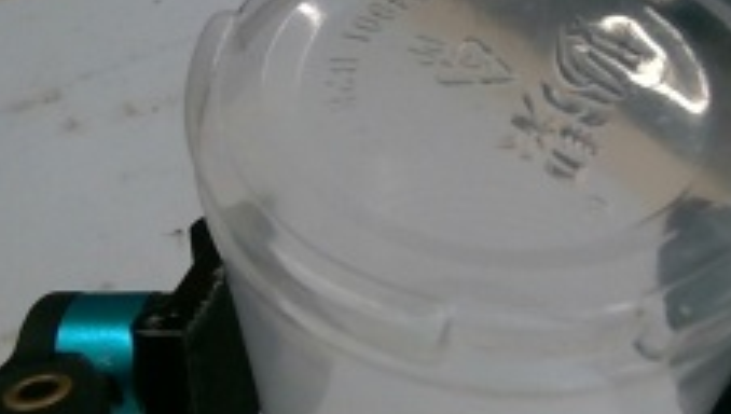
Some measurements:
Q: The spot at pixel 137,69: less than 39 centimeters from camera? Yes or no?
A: no
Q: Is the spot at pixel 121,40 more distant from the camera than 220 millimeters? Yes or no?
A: yes
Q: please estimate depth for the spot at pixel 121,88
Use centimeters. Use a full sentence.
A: In camera coordinates, the spot at pixel 121,88 has a depth of 49.9 centimeters.
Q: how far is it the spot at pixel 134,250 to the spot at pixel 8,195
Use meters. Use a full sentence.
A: The real-world distance between the spot at pixel 134,250 and the spot at pixel 8,195 is approximately 0.095 meters.
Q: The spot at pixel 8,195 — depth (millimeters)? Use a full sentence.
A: The camera is separated from the spot at pixel 8,195 by 433 millimeters.
